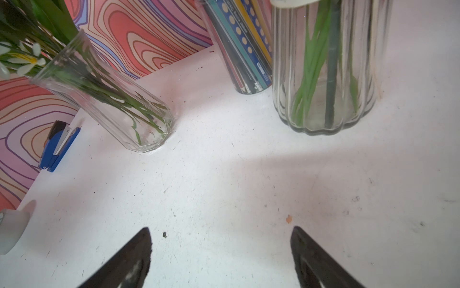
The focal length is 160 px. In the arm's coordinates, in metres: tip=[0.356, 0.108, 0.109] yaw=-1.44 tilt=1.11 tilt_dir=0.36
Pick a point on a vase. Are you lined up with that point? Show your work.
Vase: at (135, 116)
Where the gripper would land if lowered vertically: (261, 247)
Gap right in the picture: about -0.178 m
Gap up in the picture: about 0.180 m
Picture right, in the arm's axes = (cos(yaw), sin(yaw)) = (cos(-1.44), sin(-1.44)) = (0.130, -0.991)
Picture up, in the arm's axes = (-sin(yaw), cos(yaw)) = (0.991, 0.130)
Move = gap right * picture right + gap up * picture up = -0.178 * (0.130, -0.991) + 0.180 * (0.991, 0.130) = (0.155, 0.200) m
Goal = tip + move = (0.356, 0.108) + (0.155, 0.200) = (0.511, 0.308) m
Distance to move = sqrt(0.155^2 + 0.200^2) = 0.253 m
Lined up (within 0.02 m)? 0.253 >= 0.02, so no
